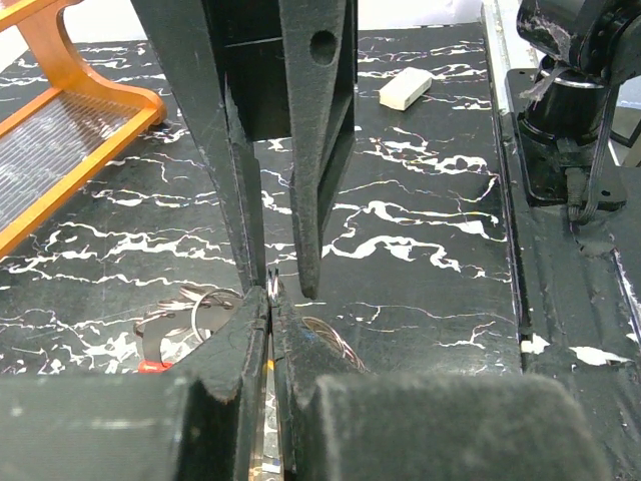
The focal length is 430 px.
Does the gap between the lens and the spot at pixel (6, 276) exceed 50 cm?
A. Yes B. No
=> B
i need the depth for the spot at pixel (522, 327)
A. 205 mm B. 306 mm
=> B
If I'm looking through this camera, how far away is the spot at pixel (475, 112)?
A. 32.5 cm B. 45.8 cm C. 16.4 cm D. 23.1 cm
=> B
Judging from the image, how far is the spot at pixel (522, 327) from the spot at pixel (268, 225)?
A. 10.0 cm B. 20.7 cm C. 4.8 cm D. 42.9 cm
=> B
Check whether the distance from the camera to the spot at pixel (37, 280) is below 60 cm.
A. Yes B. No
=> A
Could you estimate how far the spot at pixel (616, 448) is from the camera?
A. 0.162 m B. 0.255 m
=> B
